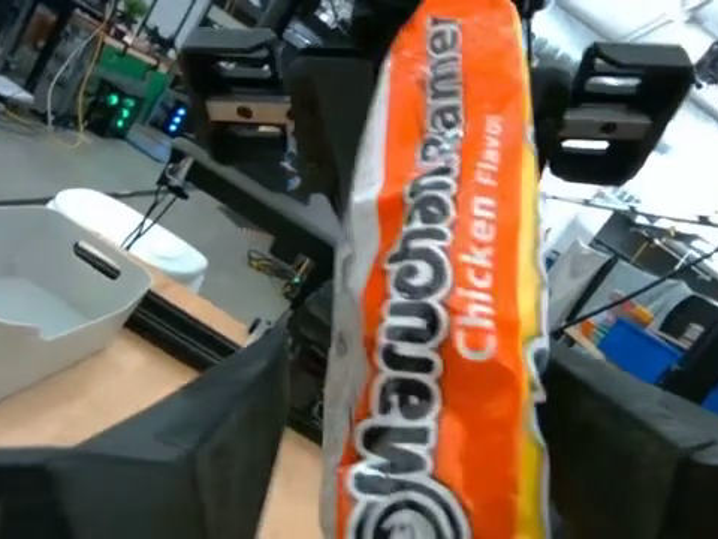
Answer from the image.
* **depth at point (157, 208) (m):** 1.098
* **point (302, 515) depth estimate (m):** 0.428
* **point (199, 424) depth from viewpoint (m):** 0.064
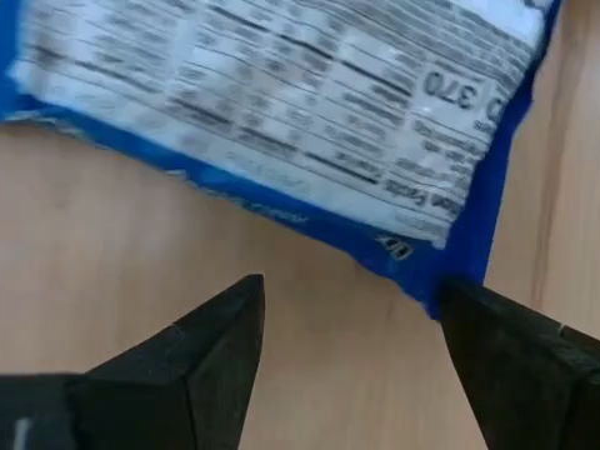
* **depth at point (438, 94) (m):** 0.089
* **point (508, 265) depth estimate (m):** 0.124
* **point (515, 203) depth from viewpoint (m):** 0.124
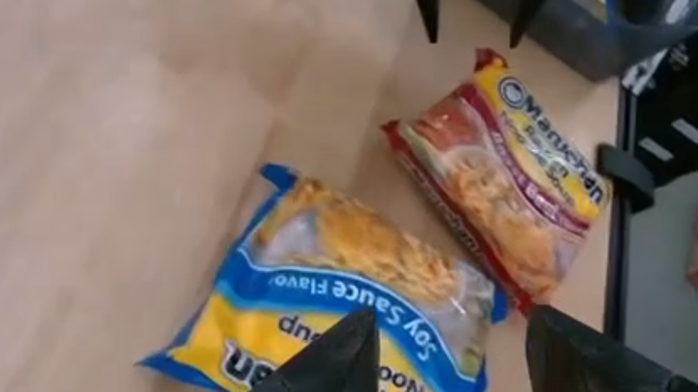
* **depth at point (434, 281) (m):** 0.246
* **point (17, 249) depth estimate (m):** 0.217
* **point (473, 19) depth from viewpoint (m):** 0.385
